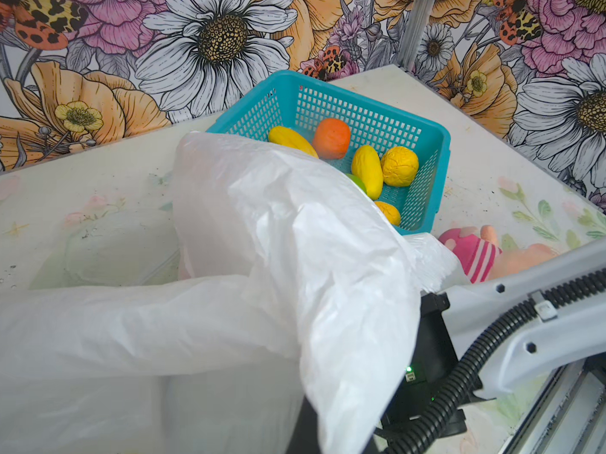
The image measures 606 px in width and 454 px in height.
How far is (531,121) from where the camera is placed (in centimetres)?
64.2

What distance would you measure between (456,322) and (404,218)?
308 millimetres

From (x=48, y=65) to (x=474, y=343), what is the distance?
651 millimetres

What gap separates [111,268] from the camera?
435 millimetres

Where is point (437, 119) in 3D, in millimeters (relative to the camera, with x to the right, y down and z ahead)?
(339, -255, 675)

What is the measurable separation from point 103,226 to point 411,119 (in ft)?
1.741

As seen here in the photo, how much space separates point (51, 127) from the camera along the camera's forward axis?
0.536 m

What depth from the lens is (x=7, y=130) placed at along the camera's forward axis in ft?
1.671

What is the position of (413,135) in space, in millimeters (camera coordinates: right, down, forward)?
(209, -162, 512)

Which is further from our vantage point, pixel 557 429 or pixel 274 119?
pixel 274 119

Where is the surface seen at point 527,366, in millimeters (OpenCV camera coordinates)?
(123, 71, 149)

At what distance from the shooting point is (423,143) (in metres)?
0.507

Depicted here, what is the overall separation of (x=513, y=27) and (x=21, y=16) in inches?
35.59

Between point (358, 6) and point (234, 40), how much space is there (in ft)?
1.053

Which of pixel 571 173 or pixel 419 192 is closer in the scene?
pixel 419 192

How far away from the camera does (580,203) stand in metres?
0.542

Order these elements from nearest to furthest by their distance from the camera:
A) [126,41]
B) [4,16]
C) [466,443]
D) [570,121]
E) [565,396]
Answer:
[466,443], [565,396], [4,16], [126,41], [570,121]

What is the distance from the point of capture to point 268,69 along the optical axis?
66.1 cm

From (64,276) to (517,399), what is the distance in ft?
2.022

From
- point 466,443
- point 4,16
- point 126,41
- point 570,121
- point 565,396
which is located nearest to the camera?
point 466,443

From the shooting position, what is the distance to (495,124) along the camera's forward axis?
2.347 feet

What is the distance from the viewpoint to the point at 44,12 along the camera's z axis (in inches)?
16.89

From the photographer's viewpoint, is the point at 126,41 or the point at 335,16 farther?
the point at 335,16
